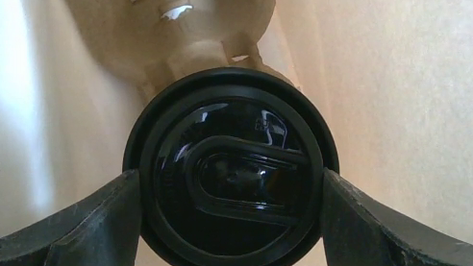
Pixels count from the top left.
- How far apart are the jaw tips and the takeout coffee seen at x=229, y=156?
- The fingertips are 0.4 in from the takeout coffee seen at x=229, y=156.
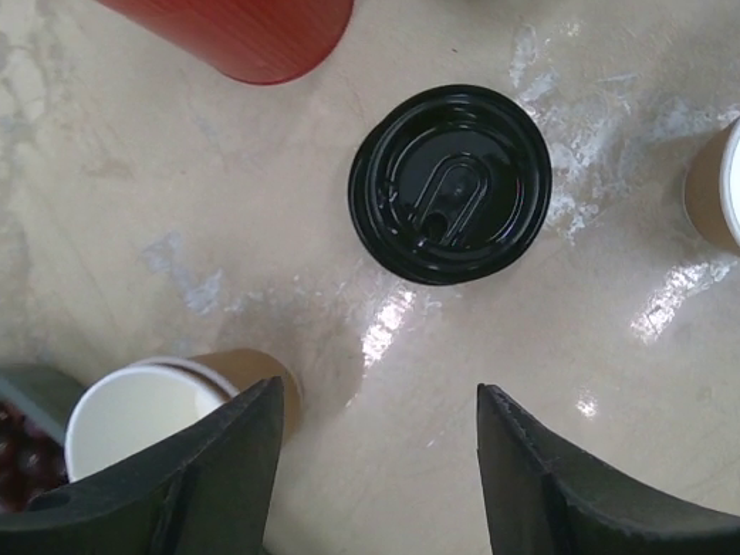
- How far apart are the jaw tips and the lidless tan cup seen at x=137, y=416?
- The fingertips are 6.0 in from the lidless tan cup seen at x=137, y=416.
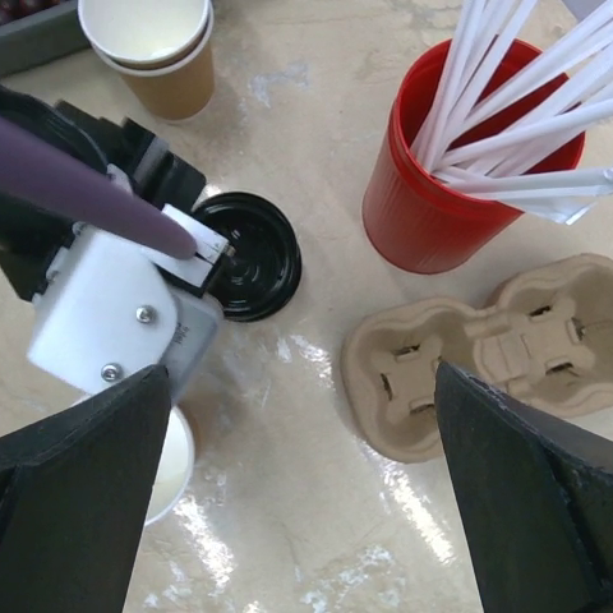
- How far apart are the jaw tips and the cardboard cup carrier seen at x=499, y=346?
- The fingertips are 9.2 in from the cardboard cup carrier seen at x=499, y=346.
